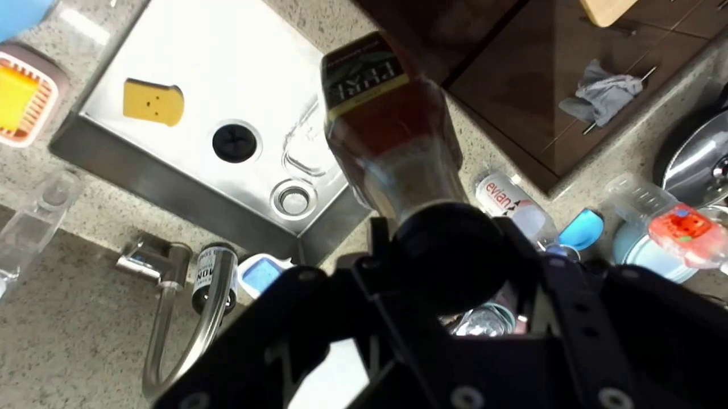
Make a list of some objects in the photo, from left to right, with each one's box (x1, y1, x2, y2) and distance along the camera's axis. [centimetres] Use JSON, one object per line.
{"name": "orange soap dish", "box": [0, 44, 68, 148], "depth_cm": 56.8}
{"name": "yellow sponge", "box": [0, 66, 39, 132], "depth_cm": 56.0}
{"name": "clear plastic bottle", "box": [0, 170, 82, 298], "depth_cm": 58.5}
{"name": "stainless steel sink", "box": [49, 0, 368, 264], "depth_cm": 91.2}
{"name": "metal faucet", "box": [116, 233, 234, 402], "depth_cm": 72.3}
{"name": "yellow sponge", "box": [123, 78, 184, 127], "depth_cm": 76.3}
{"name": "clear plastic bottle", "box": [450, 301, 516, 337], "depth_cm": 102.2}
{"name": "evian water bottle", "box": [475, 171, 558, 249], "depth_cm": 81.2}
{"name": "gray cloth", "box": [559, 60, 643, 127], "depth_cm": 95.9}
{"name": "clear plastic bottle", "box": [606, 173, 728, 273], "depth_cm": 80.7}
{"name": "metal pot lid", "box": [661, 111, 728, 208], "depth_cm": 97.8}

